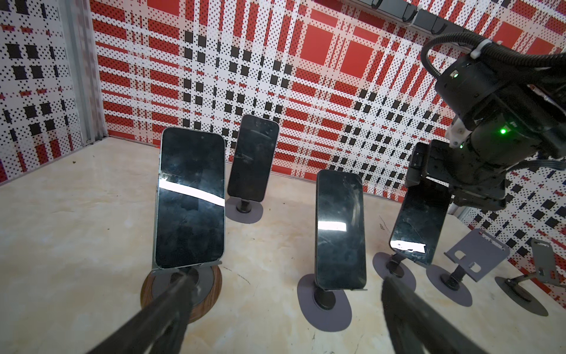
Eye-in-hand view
- Which is further into the scene, the black phone at (258, 133) or the grey stand at (331, 320)?
- the black phone
- To pick up the black phone at (258, 133), how wide is it across, in centimetres?
- approximately 6.9 cm
